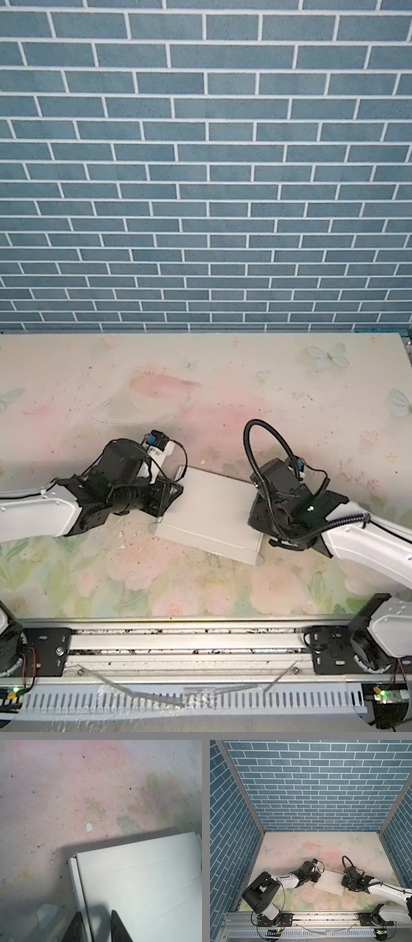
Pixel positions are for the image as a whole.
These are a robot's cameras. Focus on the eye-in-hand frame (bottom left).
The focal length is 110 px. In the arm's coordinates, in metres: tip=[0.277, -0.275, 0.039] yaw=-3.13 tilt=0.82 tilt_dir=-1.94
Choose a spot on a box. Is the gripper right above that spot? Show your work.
Box: at (148, 880)
Spot straight below the gripper: (93, 916)
Offset right in the picture ≈ 0.062 m
Offset up in the picture ≈ 0.027 m
Picture right, in the arm's axes = (cos(yaw), sin(yaw)) = (cos(-3.13), sin(-3.13)) = (-1.000, -0.012)
Picture up, in the arm's axes = (-sin(yaw), cos(yaw)) = (0.012, -1.000)
Move = offset right × picture right + offset up × picture up = 0.062 × (-1.000, -0.012) + 0.027 × (0.012, -1.000) = (-0.062, -0.028) m
Goal = tip + move = (0.277, -0.275) + (-0.062, -0.028) = (0.215, -0.303) m
Length of the move = √((-0.062)² + (-0.028)²) = 0.068 m
Lined up (within 0.02 m)? 0.068 ≥ 0.02, so no
